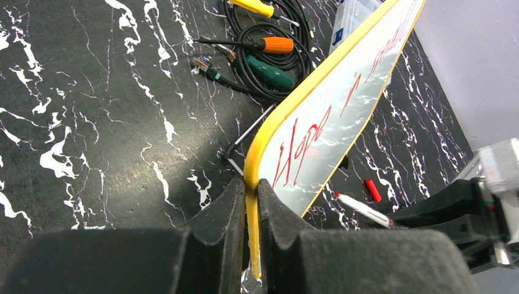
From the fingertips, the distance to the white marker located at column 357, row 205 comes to 17 cm.
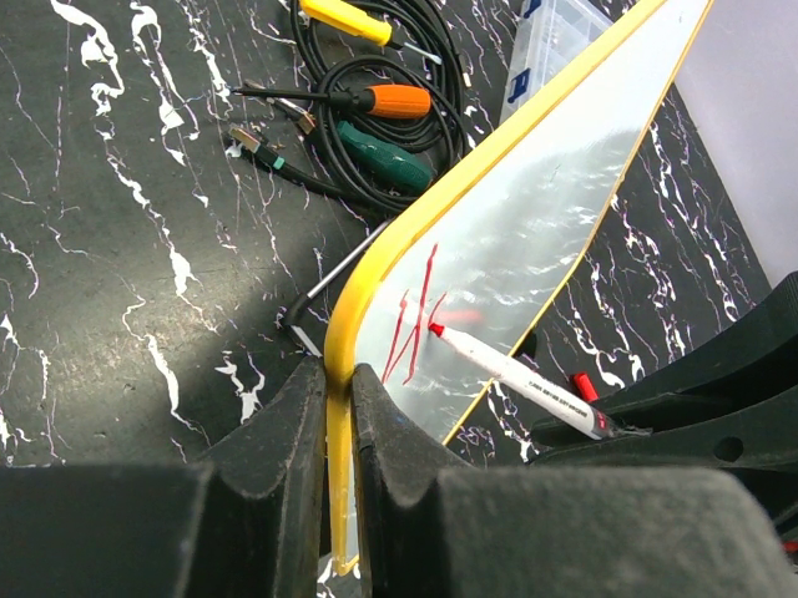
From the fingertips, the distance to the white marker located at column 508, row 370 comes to 8 cm.
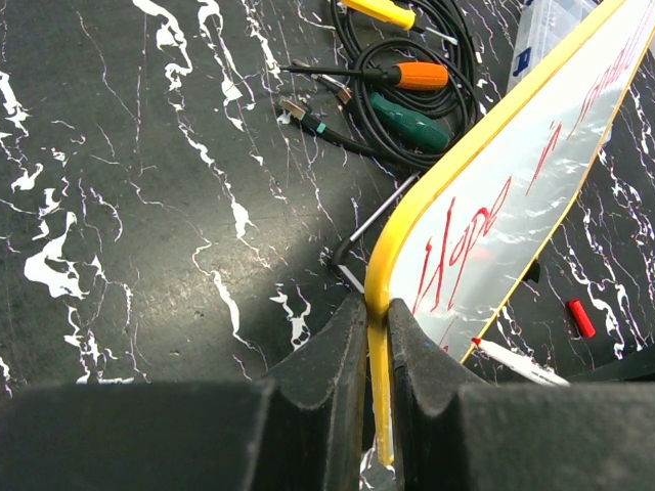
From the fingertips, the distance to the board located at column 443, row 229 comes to 3 cm.
